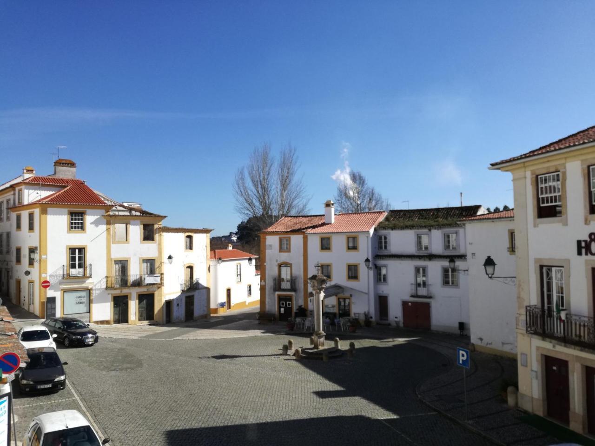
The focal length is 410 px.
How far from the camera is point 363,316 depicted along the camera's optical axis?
105 ft

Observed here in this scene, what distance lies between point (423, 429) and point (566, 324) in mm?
5270

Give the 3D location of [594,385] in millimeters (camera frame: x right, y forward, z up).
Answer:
(8423, 11758, -4624)

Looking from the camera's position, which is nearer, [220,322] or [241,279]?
[220,322]

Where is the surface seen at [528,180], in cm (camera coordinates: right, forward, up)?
(768, 1378, 143)

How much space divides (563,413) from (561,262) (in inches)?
183

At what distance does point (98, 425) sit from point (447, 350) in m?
18.6

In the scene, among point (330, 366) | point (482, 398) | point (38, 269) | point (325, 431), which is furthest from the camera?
point (38, 269)

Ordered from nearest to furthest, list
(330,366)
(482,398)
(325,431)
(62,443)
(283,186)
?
(62,443) → (325,431) → (482,398) → (330,366) → (283,186)

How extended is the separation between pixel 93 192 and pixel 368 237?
21.4 meters

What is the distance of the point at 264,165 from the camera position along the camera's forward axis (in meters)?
43.5

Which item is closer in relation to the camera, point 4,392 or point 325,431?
point 4,392

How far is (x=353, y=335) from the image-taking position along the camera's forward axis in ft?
93.9

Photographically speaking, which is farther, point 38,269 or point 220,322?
point 220,322

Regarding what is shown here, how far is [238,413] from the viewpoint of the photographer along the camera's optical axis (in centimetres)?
1361

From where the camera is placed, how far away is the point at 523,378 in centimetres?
1395

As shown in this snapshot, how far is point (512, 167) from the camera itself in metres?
14.1

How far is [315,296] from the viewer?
23250 mm

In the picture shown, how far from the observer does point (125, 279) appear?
30.9 meters

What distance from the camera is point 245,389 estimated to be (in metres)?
16.2

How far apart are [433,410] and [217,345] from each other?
1398cm

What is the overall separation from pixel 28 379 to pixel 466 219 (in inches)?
821

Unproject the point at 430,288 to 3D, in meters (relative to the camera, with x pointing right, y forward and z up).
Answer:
(9.51, 29.58, -4.70)
